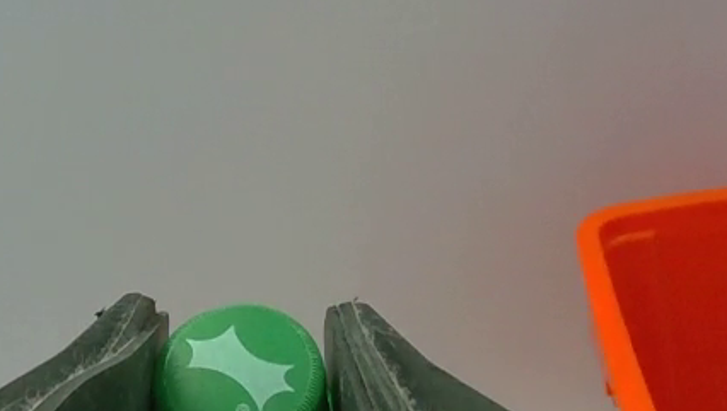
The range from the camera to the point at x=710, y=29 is 69.8 centimetres.
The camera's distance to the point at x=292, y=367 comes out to 12.6 centimetres.
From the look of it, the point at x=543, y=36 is 68.1 centimetres from the camera.
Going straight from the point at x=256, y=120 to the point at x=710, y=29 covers 40.8 centimetres.
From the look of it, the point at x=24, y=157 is 67.6 centimetres from the camera.
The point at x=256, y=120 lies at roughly 68.6 centimetres from the camera.
